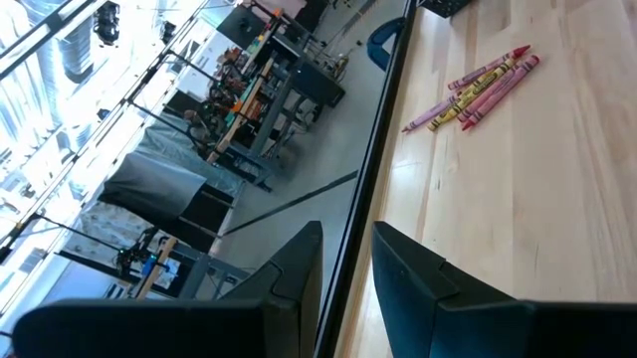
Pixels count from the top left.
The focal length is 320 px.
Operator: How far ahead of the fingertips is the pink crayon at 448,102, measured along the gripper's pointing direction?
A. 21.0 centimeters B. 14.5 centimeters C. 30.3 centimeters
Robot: C. 30.3 centimeters
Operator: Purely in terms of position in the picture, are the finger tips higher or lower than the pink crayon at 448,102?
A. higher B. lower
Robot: B. lower
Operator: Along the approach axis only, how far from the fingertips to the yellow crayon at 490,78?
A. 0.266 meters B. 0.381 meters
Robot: A. 0.266 meters
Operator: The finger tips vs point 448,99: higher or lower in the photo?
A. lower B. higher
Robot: A. lower
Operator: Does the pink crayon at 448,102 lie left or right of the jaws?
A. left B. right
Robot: B. right
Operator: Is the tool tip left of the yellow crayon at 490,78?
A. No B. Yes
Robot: B. Yes
